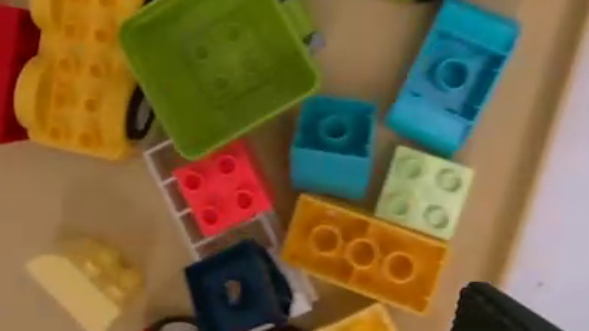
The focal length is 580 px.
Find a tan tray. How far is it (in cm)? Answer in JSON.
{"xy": [562, 64], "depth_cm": 24.5}
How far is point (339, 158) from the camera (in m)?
0.241
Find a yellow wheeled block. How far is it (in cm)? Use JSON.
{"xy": [82, 20], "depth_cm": 27.0}
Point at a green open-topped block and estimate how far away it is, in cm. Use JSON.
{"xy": [219, 57], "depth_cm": 25.1}
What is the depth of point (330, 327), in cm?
25.2
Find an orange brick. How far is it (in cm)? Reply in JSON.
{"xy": [367, 257], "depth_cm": 24.8}
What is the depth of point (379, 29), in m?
0.262
